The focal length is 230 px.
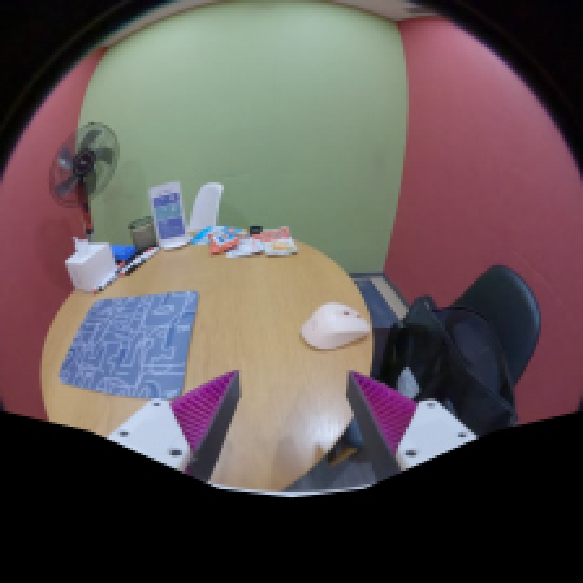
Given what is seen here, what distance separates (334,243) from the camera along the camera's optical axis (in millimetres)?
1614

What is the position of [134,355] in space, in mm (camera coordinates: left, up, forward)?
(262, -107, 298)

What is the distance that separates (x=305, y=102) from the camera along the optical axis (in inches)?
39.58

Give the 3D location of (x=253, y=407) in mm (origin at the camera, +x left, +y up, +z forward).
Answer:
(49, -149, 261)

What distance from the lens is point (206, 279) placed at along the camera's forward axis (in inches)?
19.25

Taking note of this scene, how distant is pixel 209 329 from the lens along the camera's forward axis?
370 mm

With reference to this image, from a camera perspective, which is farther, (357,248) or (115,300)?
(357,248)

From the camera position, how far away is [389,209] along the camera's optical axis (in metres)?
1.513

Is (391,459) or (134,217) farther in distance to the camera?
(134,217)

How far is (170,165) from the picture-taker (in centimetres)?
108.7

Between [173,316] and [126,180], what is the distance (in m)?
1.321

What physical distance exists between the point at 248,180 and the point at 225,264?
37.18 inches

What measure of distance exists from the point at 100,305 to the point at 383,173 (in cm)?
168.2

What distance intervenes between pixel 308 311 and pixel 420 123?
4.933 feet

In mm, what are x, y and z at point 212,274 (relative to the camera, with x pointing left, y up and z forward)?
(186, 38, 508)

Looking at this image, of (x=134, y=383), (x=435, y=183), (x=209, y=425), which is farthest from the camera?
(x=435, y=183)

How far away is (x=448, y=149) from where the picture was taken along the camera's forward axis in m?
0.849

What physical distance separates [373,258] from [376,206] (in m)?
0.436

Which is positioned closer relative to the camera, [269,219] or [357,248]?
[269,219]

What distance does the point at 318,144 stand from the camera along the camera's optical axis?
1186 millimetres

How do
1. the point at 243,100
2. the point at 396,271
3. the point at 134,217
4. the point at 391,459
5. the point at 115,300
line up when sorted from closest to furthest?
the point at 391,459 < the point at 115,300 < the point at 243,100 < the point at 134,217 < the point at 396,271

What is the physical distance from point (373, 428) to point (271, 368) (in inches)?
9.33

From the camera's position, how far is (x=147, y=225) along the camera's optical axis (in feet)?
1.892
